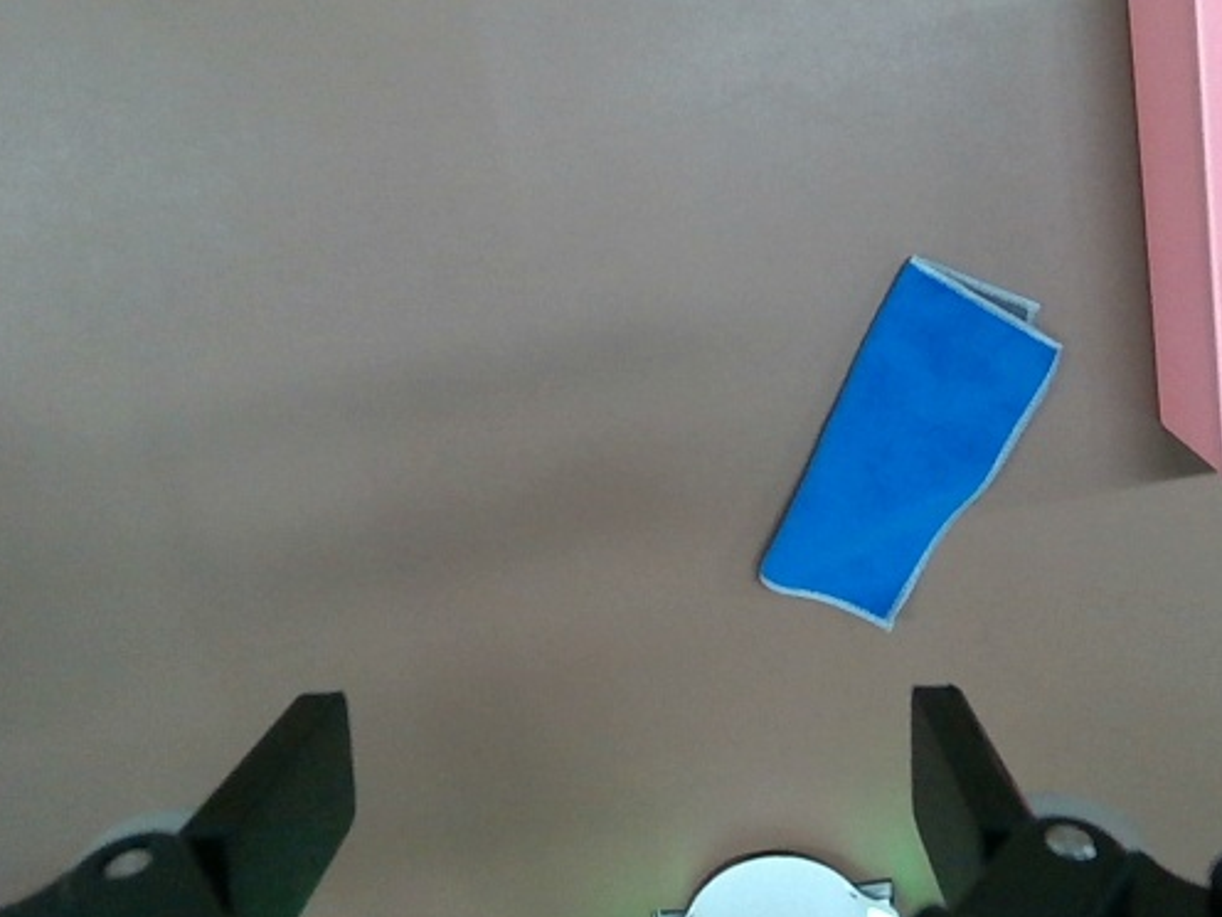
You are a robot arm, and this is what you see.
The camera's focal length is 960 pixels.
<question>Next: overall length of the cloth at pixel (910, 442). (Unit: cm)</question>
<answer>25 cm.</answer>
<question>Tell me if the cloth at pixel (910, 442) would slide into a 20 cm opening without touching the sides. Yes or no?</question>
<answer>Yes.</answer>
